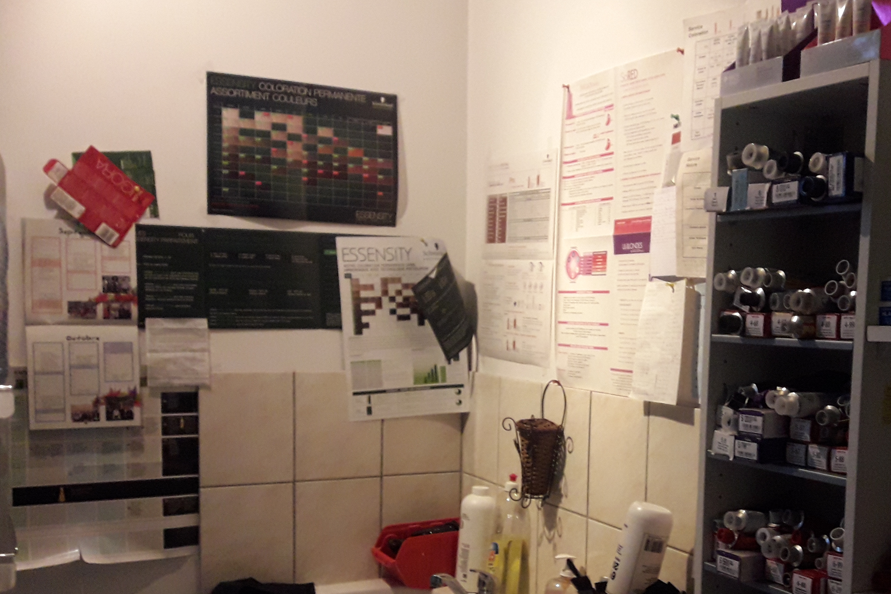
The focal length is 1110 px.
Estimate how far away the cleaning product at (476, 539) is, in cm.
249.8
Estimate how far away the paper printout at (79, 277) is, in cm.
224.1
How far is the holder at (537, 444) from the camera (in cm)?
223.6
